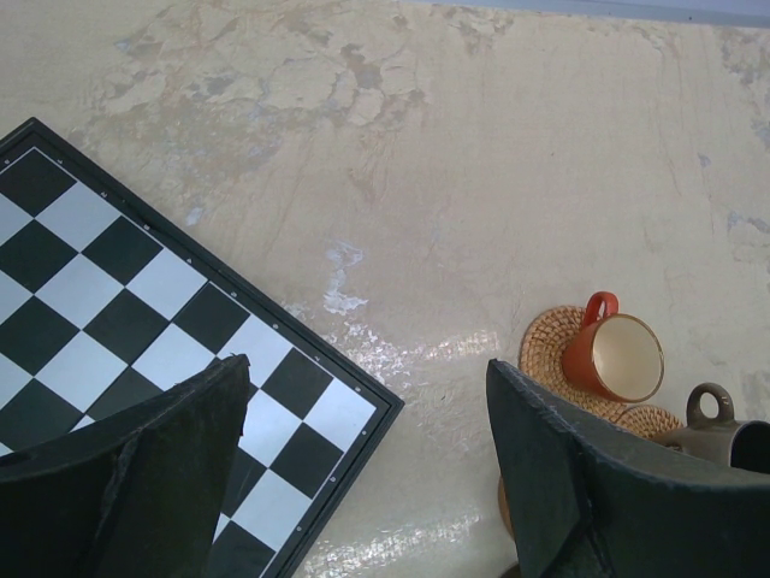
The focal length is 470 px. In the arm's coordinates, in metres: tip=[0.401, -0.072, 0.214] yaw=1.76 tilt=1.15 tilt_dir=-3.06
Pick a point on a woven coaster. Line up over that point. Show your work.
Woven coaster: at (551, 331)
Spot straight below the gripper: (313, 404)
Offset right in the image: about 0.195 m
Offset up in the image: about 0.062 m
Image right, in the arm's axes = (cos(yaw), sin(yaw)) = (cos(1.76), sin(1.76)) = (-0.188, 0.982)
Image up, in the arm's axes = (-sin(yaw), cos(yaw)) = (-0.982, -0.188)
Move = offset right * image right + offset up * image up = 0.195 * (-0.188, 0.982) + 0.062 * (-0.982, -0.188) = (-0.098, 0.180) m
Target = tip + move = (0.401, -0.072) + (-0.098, 0.180) = (0.303, 0.108) m
Distance to move = sqrt((-0.098)^2 + 0.180^2) = 0.205 m
Already lined up (within 0.02 m)? 0.205 >= 0.02, so no
